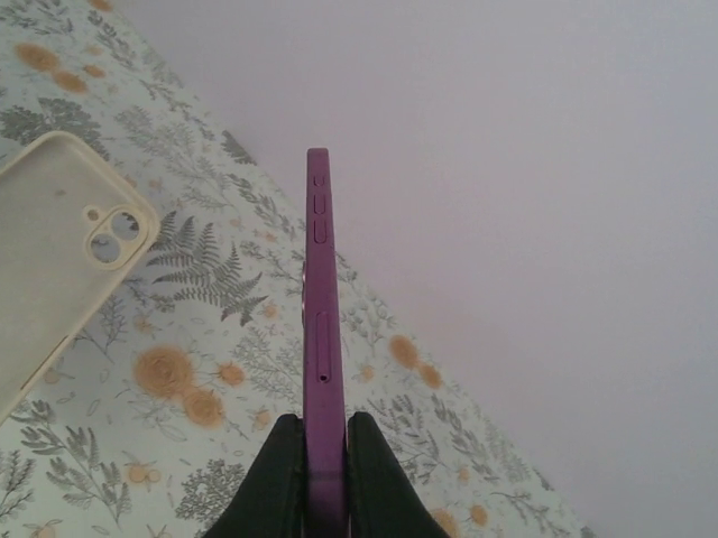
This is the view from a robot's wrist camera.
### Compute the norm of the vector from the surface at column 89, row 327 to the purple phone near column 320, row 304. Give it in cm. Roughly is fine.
31

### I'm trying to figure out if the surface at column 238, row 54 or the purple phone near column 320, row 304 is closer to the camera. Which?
purple phone near column 320, row 304

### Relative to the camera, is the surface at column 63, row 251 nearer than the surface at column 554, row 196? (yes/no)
yes

